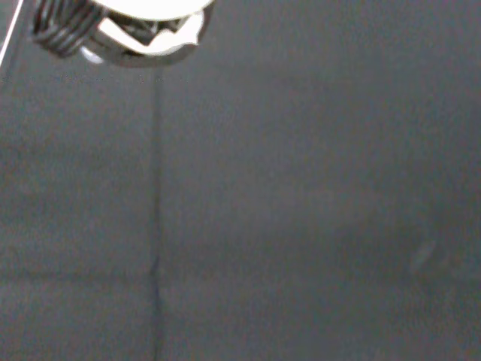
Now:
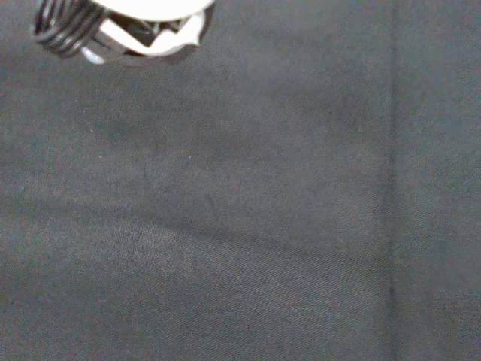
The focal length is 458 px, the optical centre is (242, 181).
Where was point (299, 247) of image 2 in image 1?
[86, 273]
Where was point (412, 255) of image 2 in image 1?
[171, 265]
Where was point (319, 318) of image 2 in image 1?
[102, 322]
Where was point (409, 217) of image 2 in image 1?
[169, 238]
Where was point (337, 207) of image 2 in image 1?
[116, 238]
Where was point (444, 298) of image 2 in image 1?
[193, 291]
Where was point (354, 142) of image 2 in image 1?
[128, 188]
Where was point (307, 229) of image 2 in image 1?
[92, 259]
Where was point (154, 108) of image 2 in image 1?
out of view
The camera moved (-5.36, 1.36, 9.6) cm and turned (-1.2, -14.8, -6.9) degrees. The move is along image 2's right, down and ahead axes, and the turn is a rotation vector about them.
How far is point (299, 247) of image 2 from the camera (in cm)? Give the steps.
In image 1: (86, 273)
Lens distortion: small
Corrected for the turn = (86, 273) rotated by (1.2, 14.8, 6.9) degrees = (201, 247)
Parallax in x = 201 - 299 = -98 px
Pixels from centre = 201 - 242 = -41 px
Depth = (focal length × move right - pixels from centre × move ahead) / parallax = (458 × (-5.36) - (-41) × 9.6) / (-98) = (-2454.88 - (-393.6)) / (-98) = -2061.28 / (-98) = 21.0 cm
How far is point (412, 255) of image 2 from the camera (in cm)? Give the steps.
In image 1: (171, 265)
Lens distortion: small
Corrected for the turn = (171, 265) rotated by (1.2, 14.8, 6.9) degrees = (281, 252)
Parallax in x = 281 - 412 = -131 px
Pixels from centre = 281 - 242 = 39 px
Depth = (focal length × move right - pixels from centre × move ahead) / parallax = (458 × (-5.36) - 39 × 9.6) / (-131) = (-2454.88 - 374.4) / (-131) = -2829.28 / (-131) = 21.6 cm
